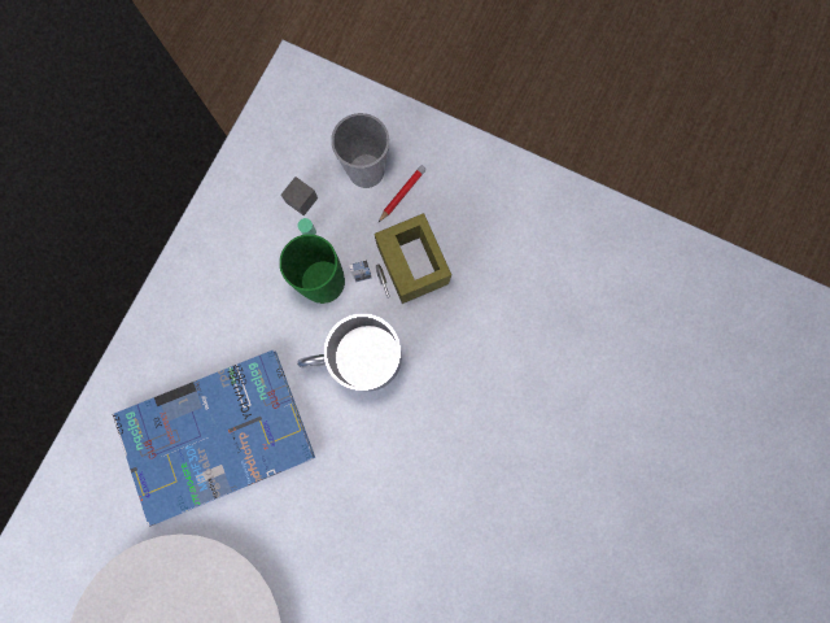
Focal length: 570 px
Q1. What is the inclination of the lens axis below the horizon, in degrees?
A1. 81

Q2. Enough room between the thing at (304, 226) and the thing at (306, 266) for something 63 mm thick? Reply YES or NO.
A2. NO

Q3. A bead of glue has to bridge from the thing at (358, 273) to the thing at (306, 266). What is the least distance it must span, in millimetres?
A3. 9

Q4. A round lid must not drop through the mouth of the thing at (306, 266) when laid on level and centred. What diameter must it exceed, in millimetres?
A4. 59

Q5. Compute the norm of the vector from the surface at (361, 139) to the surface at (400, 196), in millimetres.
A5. 86

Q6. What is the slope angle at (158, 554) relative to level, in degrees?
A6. 19

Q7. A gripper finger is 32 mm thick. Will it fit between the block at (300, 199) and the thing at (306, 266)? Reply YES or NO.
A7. YES

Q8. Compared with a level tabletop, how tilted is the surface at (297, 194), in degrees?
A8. 0

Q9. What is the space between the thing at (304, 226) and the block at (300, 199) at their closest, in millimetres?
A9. 14

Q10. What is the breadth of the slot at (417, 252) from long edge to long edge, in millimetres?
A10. 33

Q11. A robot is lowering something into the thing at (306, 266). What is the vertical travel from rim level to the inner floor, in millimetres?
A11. 103

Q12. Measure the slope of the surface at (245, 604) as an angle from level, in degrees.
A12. 18

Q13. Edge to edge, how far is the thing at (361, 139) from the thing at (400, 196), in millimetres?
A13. 28

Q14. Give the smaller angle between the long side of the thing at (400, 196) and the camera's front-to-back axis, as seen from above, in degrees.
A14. 36

